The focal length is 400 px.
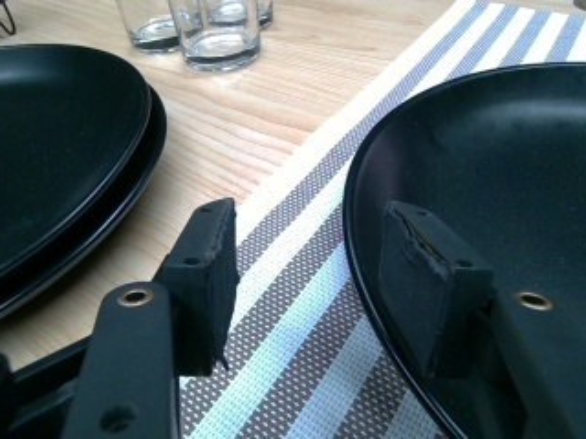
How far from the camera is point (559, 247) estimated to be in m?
0.146

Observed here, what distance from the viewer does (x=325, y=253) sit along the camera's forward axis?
0.514 ft

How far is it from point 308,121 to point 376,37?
122mm

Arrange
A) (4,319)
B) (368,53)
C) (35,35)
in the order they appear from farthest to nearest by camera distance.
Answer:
1. (35,35)
2. (368,53)
3. (4,319)

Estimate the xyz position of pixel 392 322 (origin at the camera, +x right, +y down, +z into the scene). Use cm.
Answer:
(2.3, 2.4, 9.2)

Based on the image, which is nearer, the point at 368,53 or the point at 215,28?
the point at 215,28

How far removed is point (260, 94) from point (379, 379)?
18.6cm

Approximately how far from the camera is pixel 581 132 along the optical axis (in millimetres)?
185

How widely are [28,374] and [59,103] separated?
19.8cm

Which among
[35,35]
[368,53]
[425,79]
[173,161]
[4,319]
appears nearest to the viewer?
[4,319]

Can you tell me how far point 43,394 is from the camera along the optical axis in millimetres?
60

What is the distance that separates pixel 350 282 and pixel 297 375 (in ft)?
0.130

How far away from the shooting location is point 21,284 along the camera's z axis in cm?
11.8

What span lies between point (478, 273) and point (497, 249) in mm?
84

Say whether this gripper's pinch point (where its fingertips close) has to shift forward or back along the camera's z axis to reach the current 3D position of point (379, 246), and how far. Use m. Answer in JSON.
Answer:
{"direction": "forward", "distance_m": 0.021}

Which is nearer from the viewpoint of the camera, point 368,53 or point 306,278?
point 306,278

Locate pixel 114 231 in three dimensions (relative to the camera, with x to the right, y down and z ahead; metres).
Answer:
(-0.078, 0.005, 0.171)

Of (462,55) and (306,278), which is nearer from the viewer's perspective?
(306,278)

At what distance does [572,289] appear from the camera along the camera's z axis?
134 mm

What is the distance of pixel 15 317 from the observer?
14.3 centimetres

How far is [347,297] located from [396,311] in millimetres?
51

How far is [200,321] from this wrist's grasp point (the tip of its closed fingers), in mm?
46

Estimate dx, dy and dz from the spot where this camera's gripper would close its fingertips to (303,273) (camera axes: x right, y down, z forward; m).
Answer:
(-0.001, 0.014, 0.038)

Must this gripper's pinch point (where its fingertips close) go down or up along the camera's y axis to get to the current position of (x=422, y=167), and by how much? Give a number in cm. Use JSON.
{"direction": "up", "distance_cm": 2.9}

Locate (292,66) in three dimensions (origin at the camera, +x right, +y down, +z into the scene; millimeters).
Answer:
(-1, -105, 273)

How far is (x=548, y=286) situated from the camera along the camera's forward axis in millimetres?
133

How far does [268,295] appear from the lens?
145 millimetres
